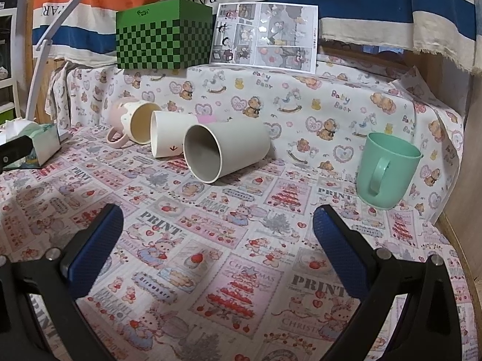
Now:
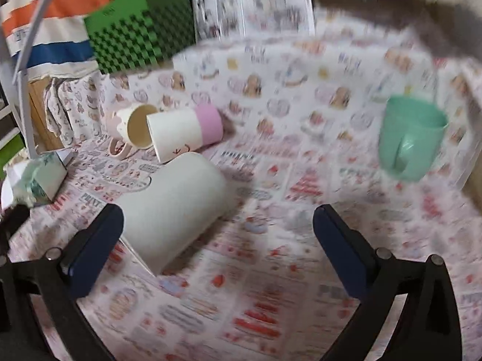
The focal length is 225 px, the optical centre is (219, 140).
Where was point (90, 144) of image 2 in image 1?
[87, 131]
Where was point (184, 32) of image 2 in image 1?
[201, 49]
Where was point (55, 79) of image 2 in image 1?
[68, 63]
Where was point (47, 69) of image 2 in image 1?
[64, 51]
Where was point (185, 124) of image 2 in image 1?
[187, 125]
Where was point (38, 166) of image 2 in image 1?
[37, 130]
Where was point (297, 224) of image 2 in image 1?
[276, 224]
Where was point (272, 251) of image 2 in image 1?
[251, 241]
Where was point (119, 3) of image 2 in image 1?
[153, 7]
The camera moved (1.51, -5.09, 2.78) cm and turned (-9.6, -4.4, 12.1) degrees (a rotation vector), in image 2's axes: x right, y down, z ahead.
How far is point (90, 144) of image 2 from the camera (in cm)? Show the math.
In image 1: (87, 131)
Lens distortion: too large to triangulate
Estimated depth: about 46.8 cm
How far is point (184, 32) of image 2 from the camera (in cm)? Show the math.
In image 1: (201, 49)
Lens distortion: too large to triangulate
Estimated depth: about 37.7 cm
